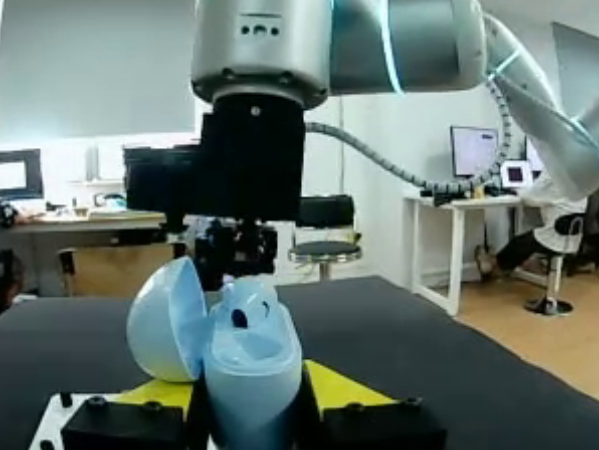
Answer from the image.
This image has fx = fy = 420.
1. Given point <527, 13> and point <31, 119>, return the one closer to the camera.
Point <31, 119>
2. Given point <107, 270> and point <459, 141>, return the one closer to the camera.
Point <107, 270>
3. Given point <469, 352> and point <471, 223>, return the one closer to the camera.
Point <469, 352>
